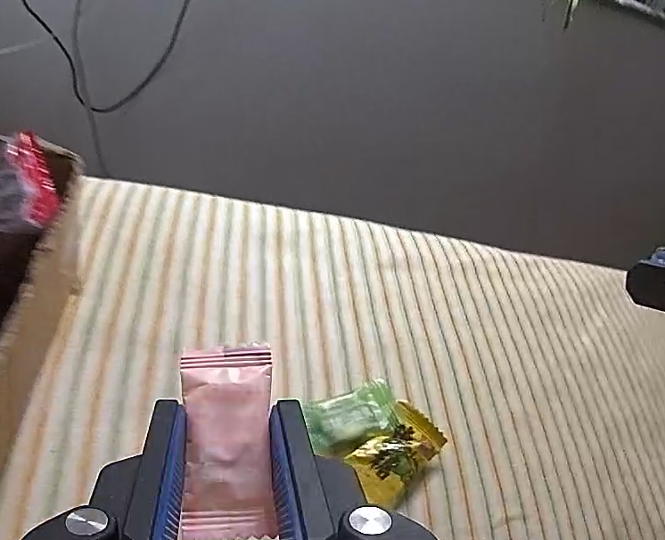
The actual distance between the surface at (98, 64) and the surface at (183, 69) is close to 97 mm.
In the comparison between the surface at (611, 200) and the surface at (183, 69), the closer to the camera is the surface at (183, 69).
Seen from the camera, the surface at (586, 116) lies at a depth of 703 mm.
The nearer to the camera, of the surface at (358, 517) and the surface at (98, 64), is the surface at (358, 517).
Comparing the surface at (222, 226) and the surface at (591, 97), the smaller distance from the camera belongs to the surface at (222, 226).
